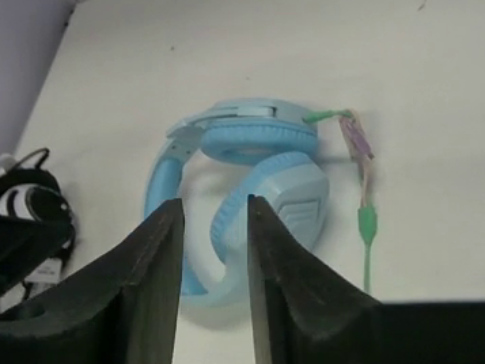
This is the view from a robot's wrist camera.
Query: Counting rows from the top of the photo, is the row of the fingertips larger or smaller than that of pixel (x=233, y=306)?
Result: Smaller.
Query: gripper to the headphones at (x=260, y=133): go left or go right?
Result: Right.
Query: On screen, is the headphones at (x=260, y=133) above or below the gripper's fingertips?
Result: Above.
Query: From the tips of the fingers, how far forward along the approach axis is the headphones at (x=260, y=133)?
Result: About 21.4 cm.
